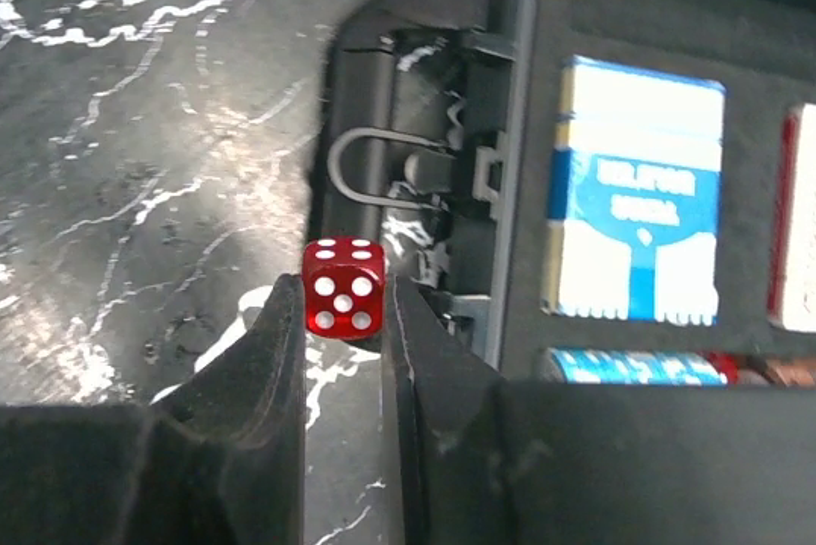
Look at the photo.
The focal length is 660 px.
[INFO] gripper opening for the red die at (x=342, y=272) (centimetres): 1.6
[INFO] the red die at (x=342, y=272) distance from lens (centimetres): 13.2
